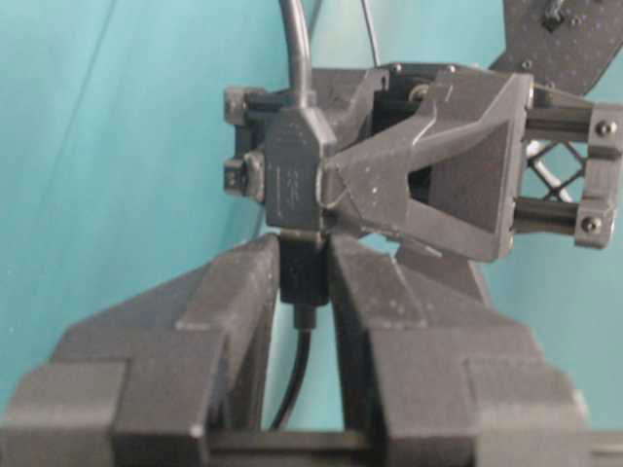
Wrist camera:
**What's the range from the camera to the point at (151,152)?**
It's about 355mm away.

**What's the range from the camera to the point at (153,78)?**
It's about 337mm away.

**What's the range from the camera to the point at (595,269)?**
It's about 594mm away.

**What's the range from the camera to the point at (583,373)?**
It's about 580mm away.

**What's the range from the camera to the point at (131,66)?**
It's about 323mm away.

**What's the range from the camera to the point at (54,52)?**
It's about 283mm away.

